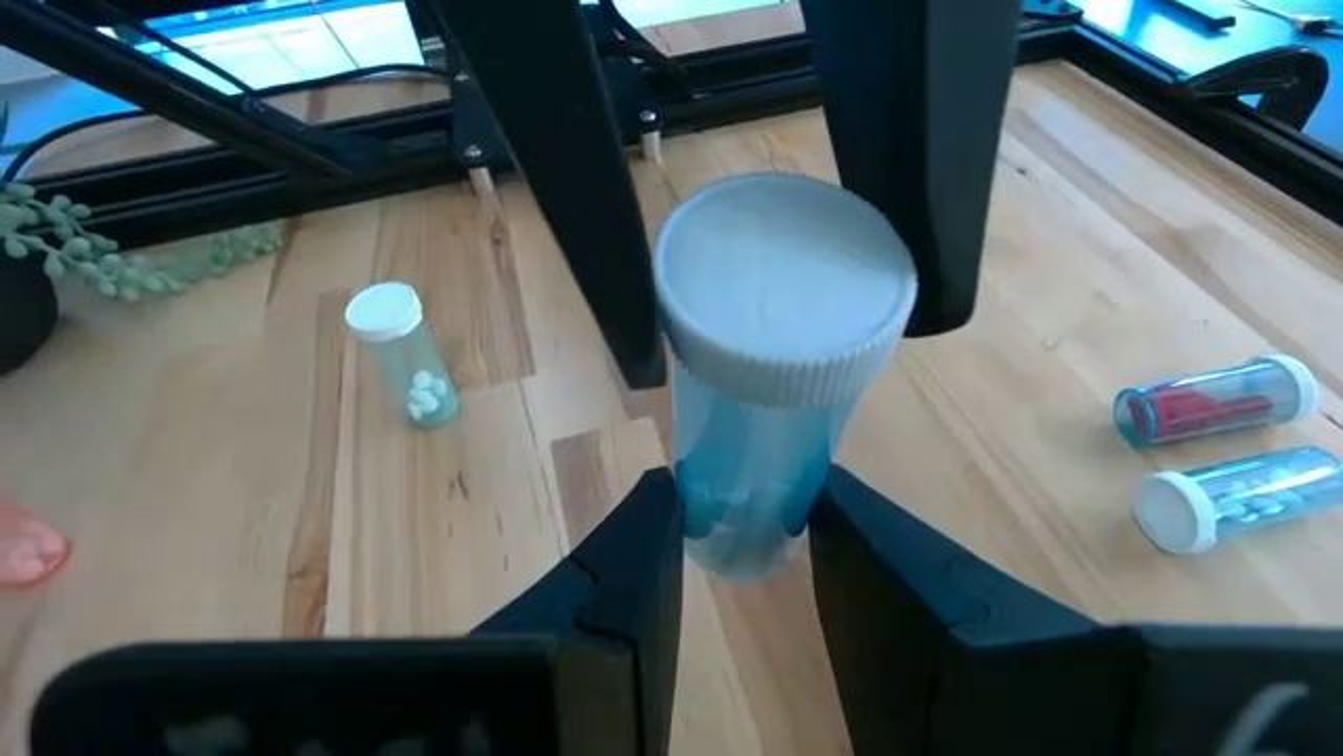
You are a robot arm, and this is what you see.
**Measure longest side of the bottle seen at column 385, row 311. [inches] Return JSON.**
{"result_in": 2.6}

**I'm curious how wide the bottle seen at column 385, row 311 is. [inches] Return JSON.**
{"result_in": 0.9}

**Depth to the bottle seen at column 385, row 311, please. [inches] Return JSON.**
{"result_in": 9.9}

